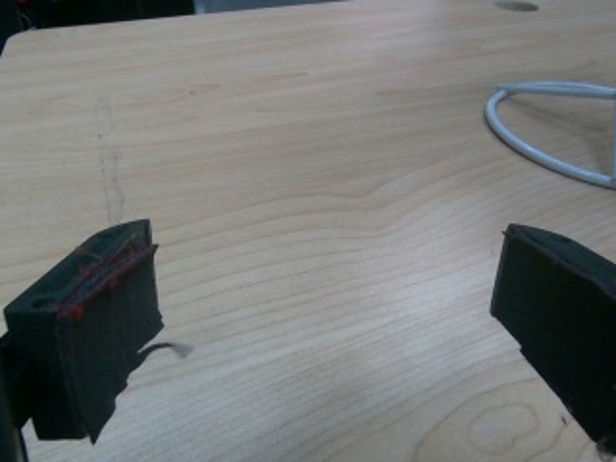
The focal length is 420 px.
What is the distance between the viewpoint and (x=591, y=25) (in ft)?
1.481

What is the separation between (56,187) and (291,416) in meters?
0.173

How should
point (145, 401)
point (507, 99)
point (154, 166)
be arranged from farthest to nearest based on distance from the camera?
point (507, 99)
point (154, 166)
point (145, 401)

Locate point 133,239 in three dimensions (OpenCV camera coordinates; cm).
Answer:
(-3.7, 0.2, 8.8)

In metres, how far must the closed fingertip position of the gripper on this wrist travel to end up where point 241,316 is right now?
0.061

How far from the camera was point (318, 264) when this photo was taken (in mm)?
182

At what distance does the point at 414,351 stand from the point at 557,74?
309 millimetres

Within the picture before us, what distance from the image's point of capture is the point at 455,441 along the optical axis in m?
0.129

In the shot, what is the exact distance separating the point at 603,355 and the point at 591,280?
0.012 metres

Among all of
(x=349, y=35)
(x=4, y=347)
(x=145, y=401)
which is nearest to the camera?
(x=4, y=347)

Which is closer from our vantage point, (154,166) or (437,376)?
(437,376)

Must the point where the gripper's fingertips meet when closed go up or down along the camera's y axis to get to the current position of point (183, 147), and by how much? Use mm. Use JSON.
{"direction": "up", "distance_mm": 58}

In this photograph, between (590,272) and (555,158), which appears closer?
(590,272)

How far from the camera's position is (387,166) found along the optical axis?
0.239 m

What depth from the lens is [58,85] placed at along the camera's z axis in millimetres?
309

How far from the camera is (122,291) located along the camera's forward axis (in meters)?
0.078

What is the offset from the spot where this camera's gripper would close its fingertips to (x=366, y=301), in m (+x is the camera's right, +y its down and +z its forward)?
(0.019, 0.020, 0.054)

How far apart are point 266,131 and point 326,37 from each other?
0.630ft

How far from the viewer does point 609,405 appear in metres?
0.068

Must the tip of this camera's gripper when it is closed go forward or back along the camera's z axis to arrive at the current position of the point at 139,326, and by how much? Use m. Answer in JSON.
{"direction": "back", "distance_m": 0.028}

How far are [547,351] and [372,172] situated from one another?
16.3cm

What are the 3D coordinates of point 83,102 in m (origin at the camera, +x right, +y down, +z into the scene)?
(-0.160, -0.091, 0.288)

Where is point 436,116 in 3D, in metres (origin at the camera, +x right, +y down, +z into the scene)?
(0.086, -0.077, 0.286)

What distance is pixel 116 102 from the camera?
0.950 feet

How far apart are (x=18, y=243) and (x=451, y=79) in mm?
314

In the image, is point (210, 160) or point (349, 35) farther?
point (349, 35)

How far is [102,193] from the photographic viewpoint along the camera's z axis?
8.39 inches
